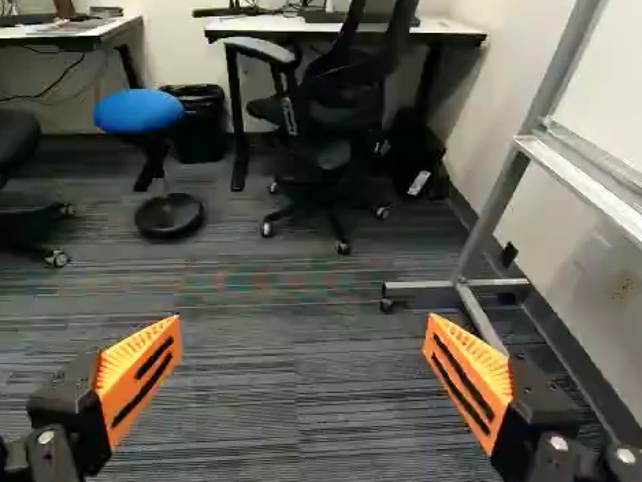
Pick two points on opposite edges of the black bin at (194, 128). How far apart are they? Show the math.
True size ≈ 45.3 cm
Edges: (192, 85), (197, 162)
Apparent size = sqrt((197 - 192)^2 + (162 - 85)^2) = 77 px
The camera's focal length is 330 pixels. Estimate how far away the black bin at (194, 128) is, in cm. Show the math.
Distance = focal length * true size / apparent size = 330 * 45.3 / 77 = 194.1 cm
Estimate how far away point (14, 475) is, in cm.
9.6
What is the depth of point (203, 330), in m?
1.159
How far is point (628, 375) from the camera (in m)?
0.844
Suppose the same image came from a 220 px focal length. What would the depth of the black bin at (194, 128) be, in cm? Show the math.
Distance = focal length * true size / apparent size = 220 * 45.3 / 77 = 129.4 cm
